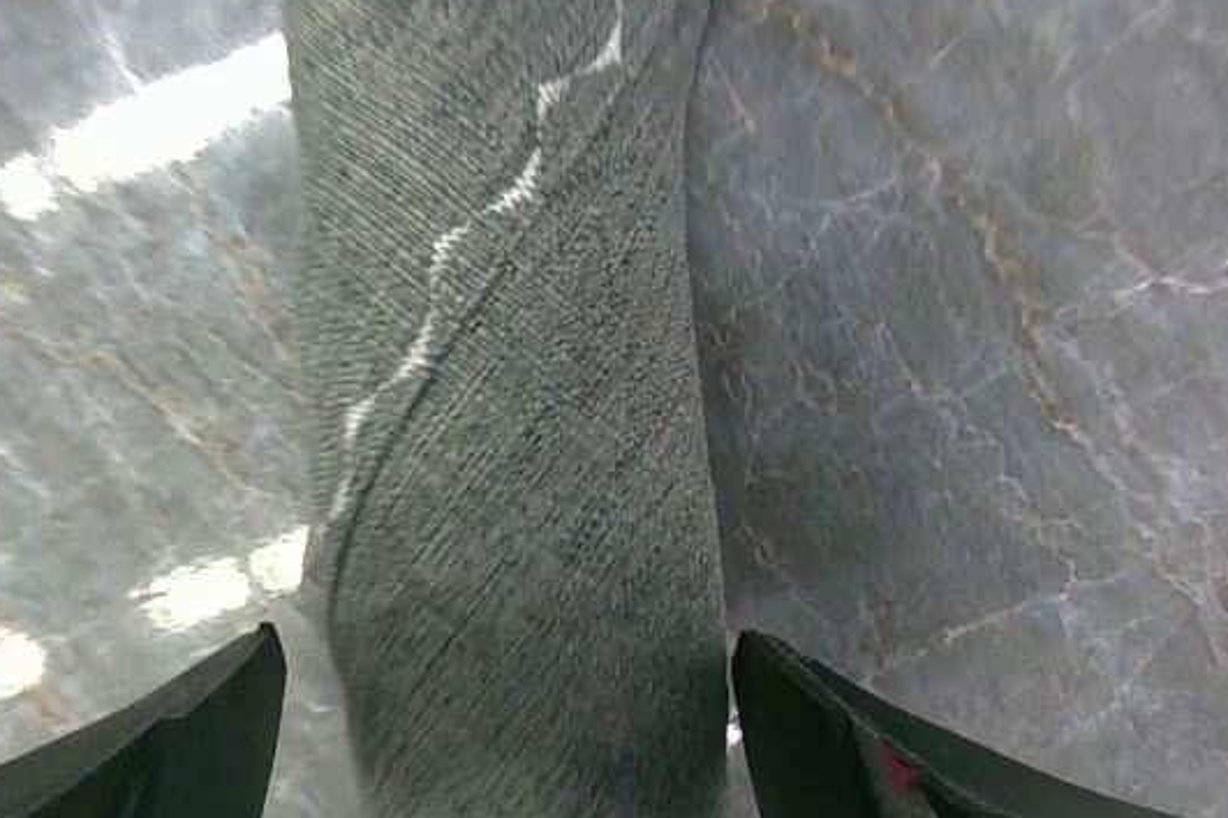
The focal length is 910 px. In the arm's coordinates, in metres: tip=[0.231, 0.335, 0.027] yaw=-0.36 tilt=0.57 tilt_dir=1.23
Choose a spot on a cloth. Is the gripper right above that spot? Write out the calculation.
Cloth: pixel (519, 532)
Spot straight below the gripper: (506, 655)
Error right in the image ≈ 0.002 m
Error up in the image ≈ 0.029 m
Image right, in the arm's axes = (cos(yaw), sin(yaw)) = (cos(-0.36), sin(-0.36)) = (0.936, -0.352)
Image up, in the arm's axes = (-sin(yaw), cos(yaw)) = (0.352, 0.936)
Move = error right × image right + error up × image up = 0.002 × (0.936, -0.352) + 0.029 × (0.352, 0.936) = (0.012, 0.026) m
New position = tip + move = (0.231, 0.335) + (0.012, 0.026) = (0.243, 0.361) m
Length of the move = √(0.012² + 0.026²) = 0.029 m
Lined up (within 0.02 m)? 0.029 ≥ 0.02, so no
